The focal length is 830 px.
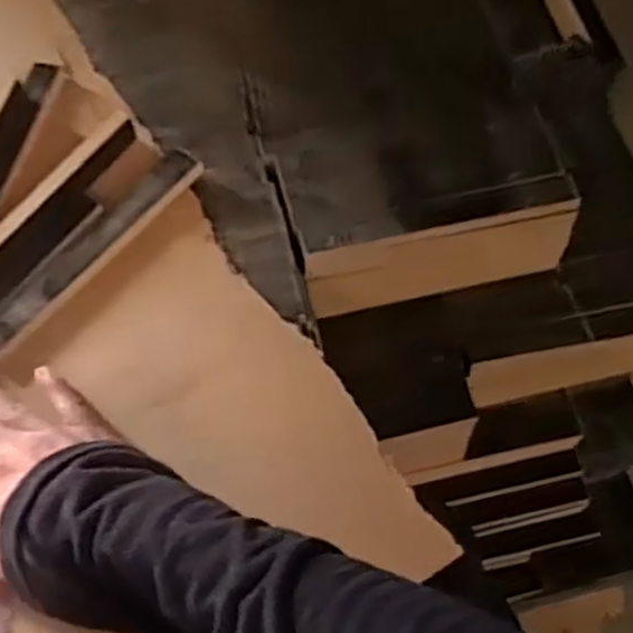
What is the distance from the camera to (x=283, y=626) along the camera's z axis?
0.320m

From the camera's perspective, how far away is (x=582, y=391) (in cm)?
66.3

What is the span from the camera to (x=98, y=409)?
452mm

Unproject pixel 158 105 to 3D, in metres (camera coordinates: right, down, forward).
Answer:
(-0.104, -0.136, 0.583)

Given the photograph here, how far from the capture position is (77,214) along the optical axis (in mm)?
517

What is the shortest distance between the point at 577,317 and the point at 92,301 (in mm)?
317

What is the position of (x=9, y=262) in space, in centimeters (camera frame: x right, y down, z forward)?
(-17.8, -2.9, 49.8)

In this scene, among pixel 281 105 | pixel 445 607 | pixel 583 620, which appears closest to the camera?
pixel 445 607

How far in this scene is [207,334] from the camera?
0.472 meters

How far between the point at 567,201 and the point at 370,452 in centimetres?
20.7

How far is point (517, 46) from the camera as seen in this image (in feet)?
2.008

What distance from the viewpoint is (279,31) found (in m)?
0.620

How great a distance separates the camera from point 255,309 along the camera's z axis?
1.585ft

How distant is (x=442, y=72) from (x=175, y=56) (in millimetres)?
184

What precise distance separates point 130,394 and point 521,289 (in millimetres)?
288

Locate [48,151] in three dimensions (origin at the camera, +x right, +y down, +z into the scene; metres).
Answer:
(-0.165, -0.098, 0.541)

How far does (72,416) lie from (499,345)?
11.92 inches

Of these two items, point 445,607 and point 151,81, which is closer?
point 445,607

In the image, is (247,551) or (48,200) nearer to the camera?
(247,551)

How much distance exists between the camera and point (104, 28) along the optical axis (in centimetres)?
61.9

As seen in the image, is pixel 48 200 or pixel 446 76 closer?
pixel 48 200

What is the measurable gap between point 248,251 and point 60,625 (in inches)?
9.61

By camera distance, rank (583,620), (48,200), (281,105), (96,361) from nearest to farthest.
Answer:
(96,361) < (48,200) < (281,105) < (583,620)
